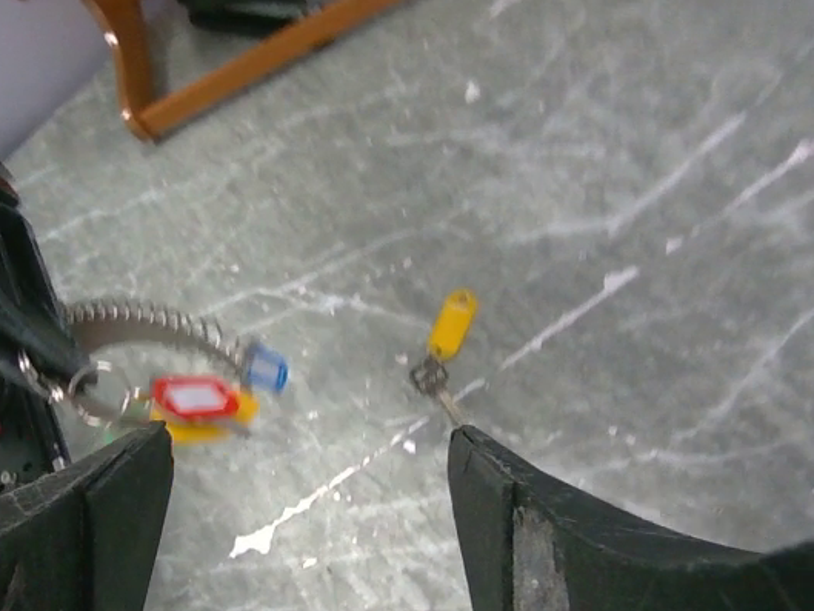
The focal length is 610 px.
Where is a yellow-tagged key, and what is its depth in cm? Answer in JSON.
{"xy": [453, 323], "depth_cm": 40.1}
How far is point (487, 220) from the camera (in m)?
0.412
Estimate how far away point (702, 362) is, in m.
0.339
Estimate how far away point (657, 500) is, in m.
0.332
